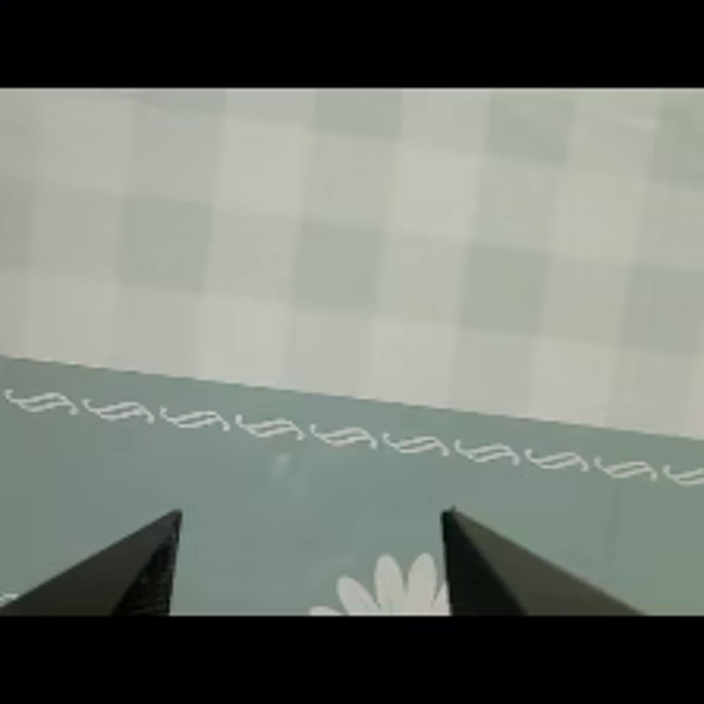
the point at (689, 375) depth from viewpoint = 34.8 cm.
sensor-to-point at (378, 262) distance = 33.2 cm.
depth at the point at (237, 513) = 34.1 cm.
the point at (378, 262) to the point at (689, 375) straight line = 16.0 cm.
